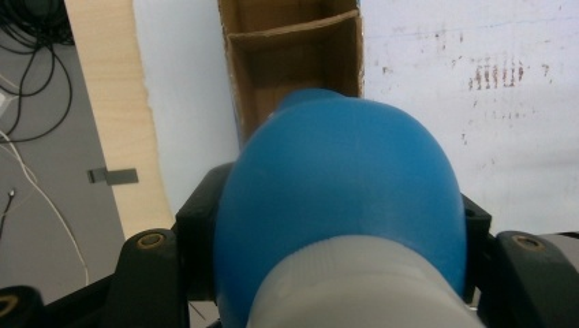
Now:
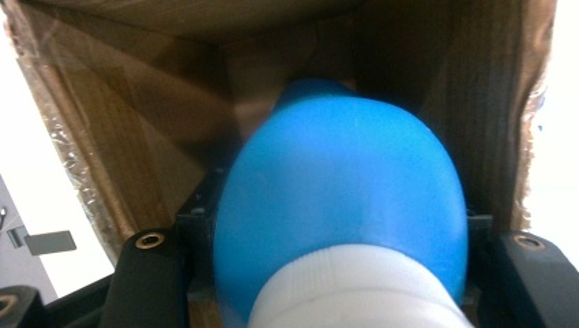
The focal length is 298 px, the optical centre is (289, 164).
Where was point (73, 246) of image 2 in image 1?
[136, 180]
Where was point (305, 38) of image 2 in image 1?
[297, 54]
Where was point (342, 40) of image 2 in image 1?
[317, 56]
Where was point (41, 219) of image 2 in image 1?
[118, 159]
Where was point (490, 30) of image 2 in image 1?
[353, 53]
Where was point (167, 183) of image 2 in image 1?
[243, 104]
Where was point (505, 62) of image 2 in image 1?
[355, 62]
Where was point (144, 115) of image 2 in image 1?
[239, 76]
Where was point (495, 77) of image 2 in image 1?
[354, 66]
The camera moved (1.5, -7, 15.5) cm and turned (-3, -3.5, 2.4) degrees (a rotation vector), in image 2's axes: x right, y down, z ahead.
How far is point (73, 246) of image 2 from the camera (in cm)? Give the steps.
In image 1: (136, 180)
Lens distortion: small
With the camera's turn undone = (136, 180) rotated by (3, 3.5, -2.4) degrees = (159, 170)
Shift in x = 159 - 73 = 86 px
Pixels from centre = 159 - 289 = -130 px
Depth = (focal length * move right - pixels from centre * move ahead) / shift = (298 * 1.5 - (-130) * 15.5) / 86 = (447 - (-2015)) / 86 = 2462 / 86 = 28.6 cm
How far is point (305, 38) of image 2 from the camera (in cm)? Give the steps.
In image 1: (297, 54)
Lens distortion: small
With the camera's turn undone = (297, 54) rotated by (3, 3.5, -2.4) degrees = (311, 35)
Shift in x = 311 - 305 = 6 px, too small to triangulate
Estimated depth: about 20.4 cm
